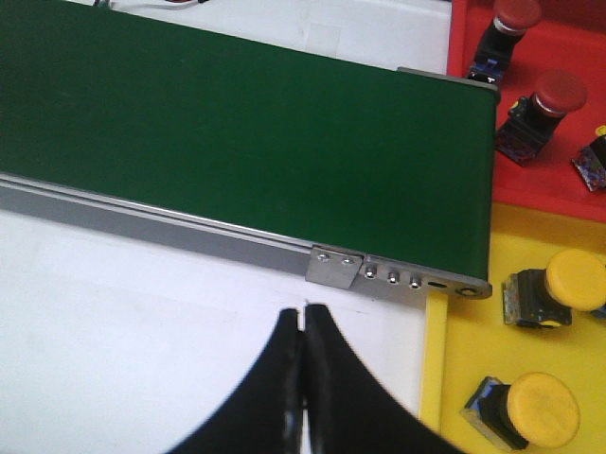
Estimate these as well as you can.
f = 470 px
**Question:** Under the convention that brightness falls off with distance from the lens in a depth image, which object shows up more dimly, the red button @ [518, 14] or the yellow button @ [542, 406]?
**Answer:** the red button

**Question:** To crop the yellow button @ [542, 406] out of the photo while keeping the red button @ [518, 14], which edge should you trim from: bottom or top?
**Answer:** bottom

